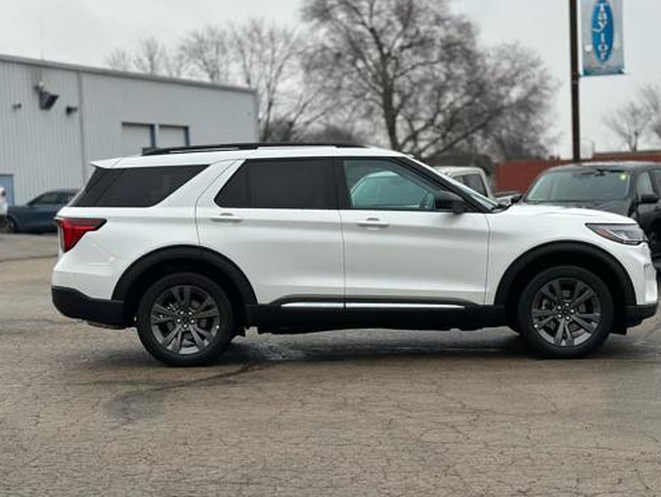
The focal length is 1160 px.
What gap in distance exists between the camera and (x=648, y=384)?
28.0 feet

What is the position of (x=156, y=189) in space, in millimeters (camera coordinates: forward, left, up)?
(9578, 1425, 488)

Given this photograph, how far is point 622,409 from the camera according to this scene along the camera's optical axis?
7.68m

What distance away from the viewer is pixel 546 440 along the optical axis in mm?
6861

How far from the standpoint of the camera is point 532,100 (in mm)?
66384

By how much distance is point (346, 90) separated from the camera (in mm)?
66448

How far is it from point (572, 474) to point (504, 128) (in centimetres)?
6189

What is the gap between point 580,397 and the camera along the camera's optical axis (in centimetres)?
807

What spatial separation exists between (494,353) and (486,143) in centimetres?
5855

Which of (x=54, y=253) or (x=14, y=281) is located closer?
(x=14, y=281)

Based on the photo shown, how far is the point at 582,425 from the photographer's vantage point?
7.23 meters

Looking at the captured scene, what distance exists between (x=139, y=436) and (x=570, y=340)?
13.1ft

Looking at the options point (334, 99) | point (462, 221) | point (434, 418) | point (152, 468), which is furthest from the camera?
point (334, 99)

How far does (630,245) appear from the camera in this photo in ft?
31.6

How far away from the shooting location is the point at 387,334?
37.3ft

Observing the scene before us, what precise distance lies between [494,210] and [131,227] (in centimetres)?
298

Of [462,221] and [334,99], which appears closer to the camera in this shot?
[462,221]

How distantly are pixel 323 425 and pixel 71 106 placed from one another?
37.2 metres

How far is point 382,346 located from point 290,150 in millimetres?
2099

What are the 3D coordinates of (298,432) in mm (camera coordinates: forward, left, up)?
(7148, 198, -1134)

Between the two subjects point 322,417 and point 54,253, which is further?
point 54,253

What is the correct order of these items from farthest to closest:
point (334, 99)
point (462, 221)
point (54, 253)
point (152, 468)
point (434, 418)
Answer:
1. point (334, 99)
2. point (54, 253)
3. point (462, 221)
4. point (434, 418)
5. point (152, 468)

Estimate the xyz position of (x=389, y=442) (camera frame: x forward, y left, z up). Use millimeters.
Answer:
(6835, -347, -1149)
